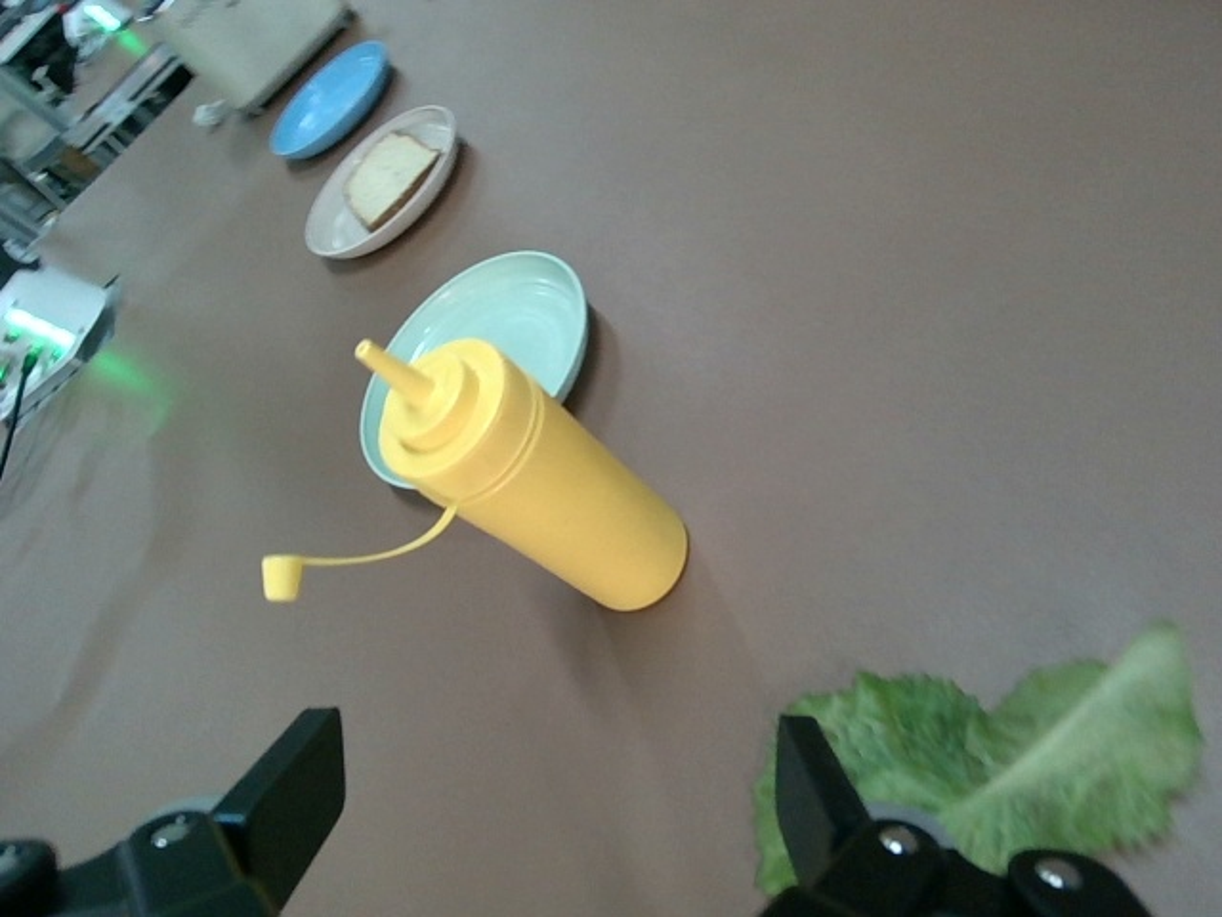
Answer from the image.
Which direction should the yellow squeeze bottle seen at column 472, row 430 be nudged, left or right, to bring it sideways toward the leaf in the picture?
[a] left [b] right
b
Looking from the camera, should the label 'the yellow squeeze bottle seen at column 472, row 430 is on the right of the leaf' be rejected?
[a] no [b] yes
b
